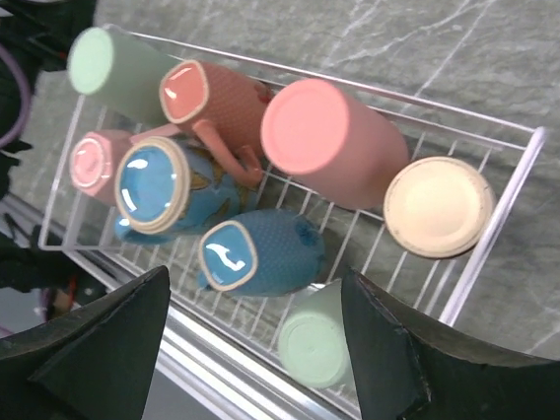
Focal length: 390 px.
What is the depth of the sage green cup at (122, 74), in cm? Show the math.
Real size ≈ 6.9 cm
Edge pixels: (107, 108), (139, 40)
Size in pixels = √((139 - 107)² + (108 - 40)²) = 75 px
Depth = focal length · real size / size in pixels = 390 · 6.9 / 75 = 35.9 cm
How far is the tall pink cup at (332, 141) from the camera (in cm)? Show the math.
Real size ≈ 6.3 cm
Edge pixels: (305, 185), (358, 102)
Size in pixels = √((358 - 305)² + (185 - 102)²) = 98 px
Depth = focal length · real size / size in pixels = 390 · 6.3 / 98 = 25.1 cm
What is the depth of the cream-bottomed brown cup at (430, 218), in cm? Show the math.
Real size ≈ 6.5 cm
Edge pixels: (411, 253), (463, 161)
Size in pixels = √((463 - 411)² + (253 - 161)²) = 106 px
Depth = focal length · real size / size in pixels = 390 · 6.5 / 106 = 23.9 cm
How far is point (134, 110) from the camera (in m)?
0.374
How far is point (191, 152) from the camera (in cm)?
32.4
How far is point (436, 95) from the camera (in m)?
0.366
